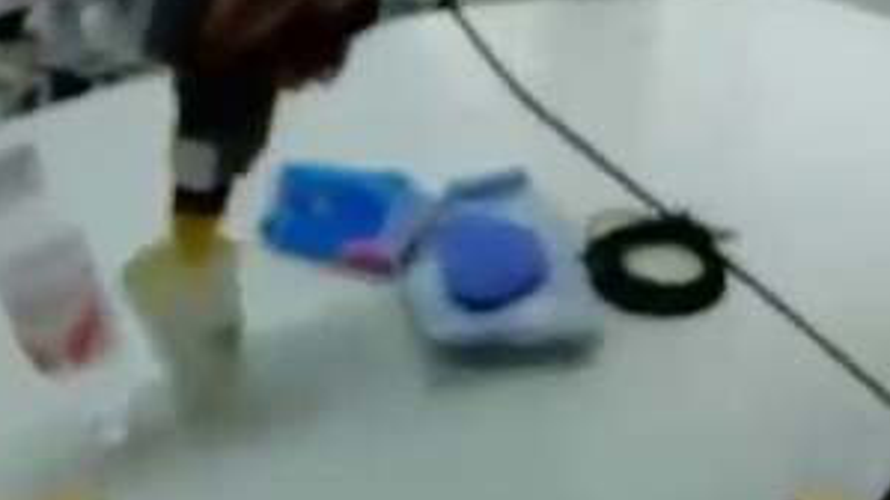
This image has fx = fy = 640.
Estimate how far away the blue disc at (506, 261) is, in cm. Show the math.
Actual span ≈ 7.7 cm
Endpoints: (439, 261), (549, 261)
Span in the image = 549 - 439 = 110 px
Depth = focal length · actual span / span in the image = 640 · 7.7 / 110 = 44.8 cm
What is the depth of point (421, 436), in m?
0.323
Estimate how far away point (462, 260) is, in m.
0.444
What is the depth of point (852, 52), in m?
1.057
